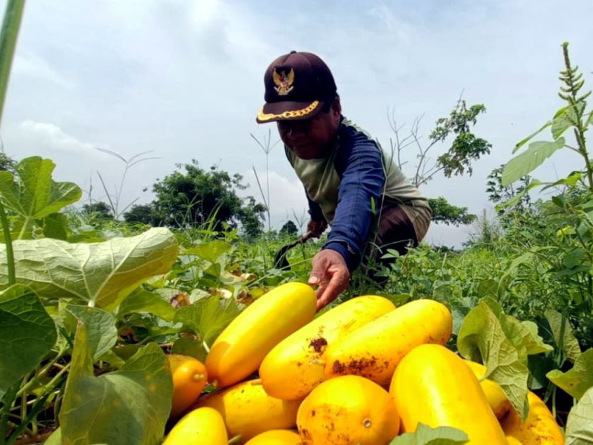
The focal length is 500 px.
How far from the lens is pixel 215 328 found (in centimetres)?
105

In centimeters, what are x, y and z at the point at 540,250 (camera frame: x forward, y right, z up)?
(127, 64, -7)

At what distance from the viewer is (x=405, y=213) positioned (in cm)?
287

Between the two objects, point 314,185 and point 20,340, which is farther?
point 314,185

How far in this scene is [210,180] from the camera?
18658 mm

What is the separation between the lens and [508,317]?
934mm

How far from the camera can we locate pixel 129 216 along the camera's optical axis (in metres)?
4.71

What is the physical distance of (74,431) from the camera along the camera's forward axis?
67cm

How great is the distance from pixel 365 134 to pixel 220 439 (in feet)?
7.20

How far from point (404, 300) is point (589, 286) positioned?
44 centimetres

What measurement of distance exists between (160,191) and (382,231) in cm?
2065

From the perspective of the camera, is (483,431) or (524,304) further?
(524,304)

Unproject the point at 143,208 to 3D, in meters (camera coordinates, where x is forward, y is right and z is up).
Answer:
(13.55, -4.04, 0.36)

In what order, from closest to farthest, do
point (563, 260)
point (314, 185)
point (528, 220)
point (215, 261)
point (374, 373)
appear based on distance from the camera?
1. point (374, 373)
2. point (563, 260)
3. point (528, 220)
4. point (215, 261)
5. point (314, 185)

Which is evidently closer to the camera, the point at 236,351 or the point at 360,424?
the point at 360,424

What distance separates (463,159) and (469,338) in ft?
22.2

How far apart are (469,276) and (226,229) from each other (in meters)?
1.27

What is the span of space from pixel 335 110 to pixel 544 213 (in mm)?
1518

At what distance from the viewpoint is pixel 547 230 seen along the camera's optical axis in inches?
59.0

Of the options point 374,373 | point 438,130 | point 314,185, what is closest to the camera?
point 374,373

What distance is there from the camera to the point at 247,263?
244 cm

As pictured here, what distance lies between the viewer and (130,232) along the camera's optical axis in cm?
247

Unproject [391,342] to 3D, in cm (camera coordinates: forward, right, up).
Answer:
(82, 16, -20)
